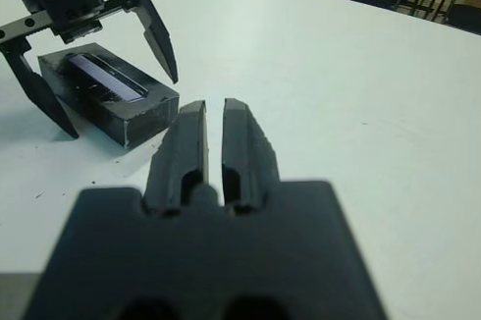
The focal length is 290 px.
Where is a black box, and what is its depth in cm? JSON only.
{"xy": [108, 91], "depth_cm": 21.8}
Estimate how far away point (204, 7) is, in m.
0.472
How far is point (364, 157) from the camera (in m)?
0.216
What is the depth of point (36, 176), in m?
0.183
